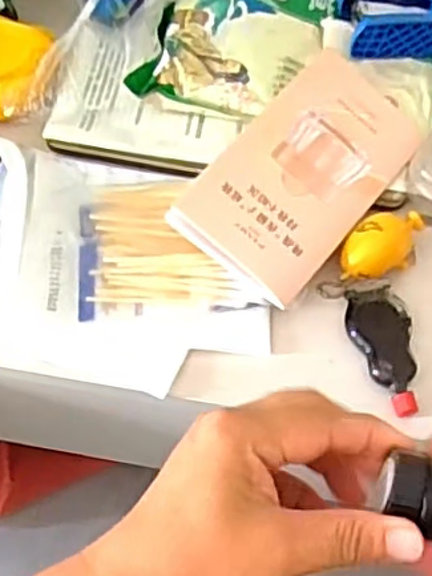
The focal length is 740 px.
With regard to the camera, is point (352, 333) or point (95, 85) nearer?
point (352, 333)

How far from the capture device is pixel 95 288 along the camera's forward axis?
1.517 feet

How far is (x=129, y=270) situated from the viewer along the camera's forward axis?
1.502ft

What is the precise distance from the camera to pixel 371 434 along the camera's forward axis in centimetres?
30.1

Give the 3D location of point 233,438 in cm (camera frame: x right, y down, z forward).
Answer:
(0.7, 5.8, 28.0)

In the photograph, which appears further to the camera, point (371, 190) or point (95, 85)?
point (95, 85)

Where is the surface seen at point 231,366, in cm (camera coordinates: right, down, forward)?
(1.0, 4.7, 43.8)

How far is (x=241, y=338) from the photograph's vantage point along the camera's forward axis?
1.463 ft

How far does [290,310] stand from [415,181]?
0.117 meters

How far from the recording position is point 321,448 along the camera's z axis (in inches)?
11.49

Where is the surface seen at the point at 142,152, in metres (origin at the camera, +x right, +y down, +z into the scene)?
(-0.048, -0.088, 0.505)

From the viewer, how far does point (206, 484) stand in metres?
0.272

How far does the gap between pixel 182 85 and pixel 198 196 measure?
102 mm

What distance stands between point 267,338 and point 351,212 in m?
0.093

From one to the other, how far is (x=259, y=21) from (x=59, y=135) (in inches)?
6.03

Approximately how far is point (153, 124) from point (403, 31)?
181 millimetres

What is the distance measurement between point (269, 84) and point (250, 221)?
11.7cm

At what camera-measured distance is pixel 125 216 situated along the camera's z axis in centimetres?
47.1

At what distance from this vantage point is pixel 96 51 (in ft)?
1.808

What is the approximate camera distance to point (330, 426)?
296 millimetres

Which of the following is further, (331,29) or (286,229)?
(331,29)
